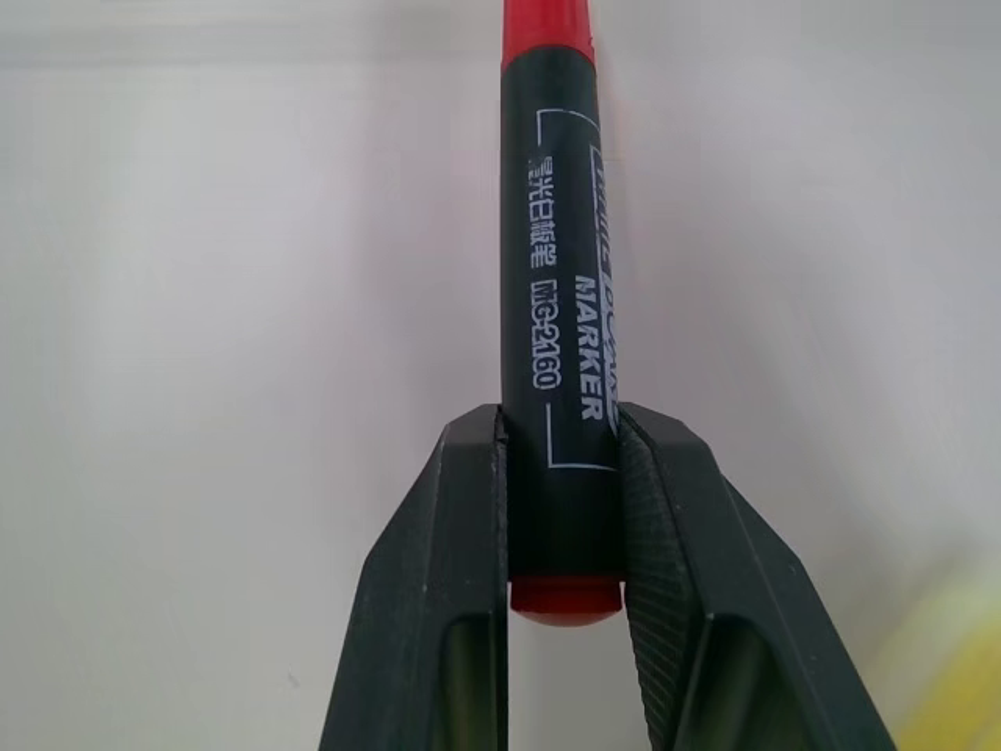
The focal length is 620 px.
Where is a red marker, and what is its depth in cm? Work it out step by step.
Position in the image: (560, 298)
Edges: (501, 314), (614, 308)
Apparent span = sqrt((614 - 501)^2 + (314 - 308)^2) = 113 px
True span ≈ 1.7 cm
Depth = focal length * true span / apparent span = 620 * 1.7 / 113 = 9.3 cm
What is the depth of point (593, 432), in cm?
8.6
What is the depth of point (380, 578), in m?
0.06
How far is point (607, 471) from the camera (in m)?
0.09
